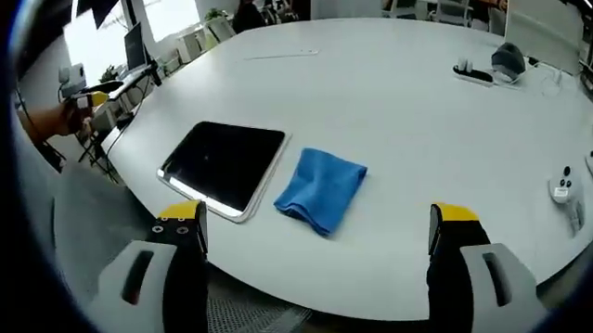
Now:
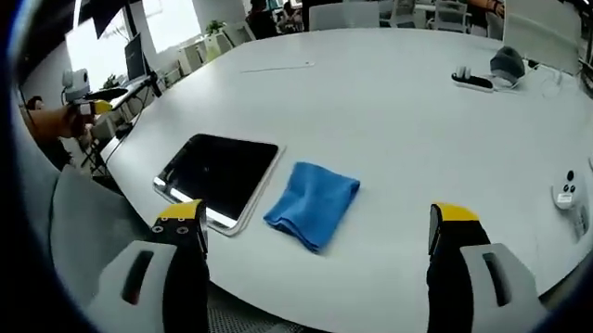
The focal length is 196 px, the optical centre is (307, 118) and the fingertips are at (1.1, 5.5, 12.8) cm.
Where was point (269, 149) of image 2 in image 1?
[276, 136]
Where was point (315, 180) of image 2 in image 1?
[323, 166]
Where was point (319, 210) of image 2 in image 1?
[328, 195]
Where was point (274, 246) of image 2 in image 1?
[284, 232]
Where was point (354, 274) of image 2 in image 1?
[363, 258]
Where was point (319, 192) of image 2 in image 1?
[328, 177]
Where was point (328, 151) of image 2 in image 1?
[333, 138]
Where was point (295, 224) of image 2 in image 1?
[306, 209]
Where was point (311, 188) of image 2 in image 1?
[319, 174]
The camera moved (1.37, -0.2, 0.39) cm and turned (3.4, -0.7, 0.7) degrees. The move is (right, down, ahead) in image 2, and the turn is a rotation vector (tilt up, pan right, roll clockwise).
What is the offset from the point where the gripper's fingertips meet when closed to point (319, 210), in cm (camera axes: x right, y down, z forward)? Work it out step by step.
Match in image 1: (328, 195)
Lens distortion: small
Corrected for the turn = (328, 195) rotated by (-3.4, 0.7, -0.7) degrees = (332, 209)
Disparity in x = 332 − 319 = 13 px
Pixels from centre = 332 − 307 = 25 px
Depth = (focal length × move right − pixels from centre × move ahead) ÷ disparity = (196 × 1.37 − 25 × 0.39) ÷ 13 = (268.52 − 9.75) ÷ 13 = 258.77 ÷ 13 = 19.9 cm
Right of the camera ≈ 1.4 cm
Down from the camera ≈ 10.1 cm
From the fingertips = (right, down, depth) − fingertips = (1.4, 10.1, 19.9) − (1.1, 5.5, 12.8) = (0.3, 4.6, 7.1) cm
Between the fingers? no
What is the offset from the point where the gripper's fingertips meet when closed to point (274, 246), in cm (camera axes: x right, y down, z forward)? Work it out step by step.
Match in image 1: (284, 232)
Lens distortion: too large to triangulate
Estimated depth ≈ 17.9 cm
Right of the camera ≈ -3.6 cm
Down from the camera ≈ 14.0 cm
From the fingertips = (right, down, depth) − fingertips = (-3.6, 14.0, 17.9) − (1.1, 5.5, 12.8) = (-4.7, 8.5, 5.1) cm
Between the fingers? no
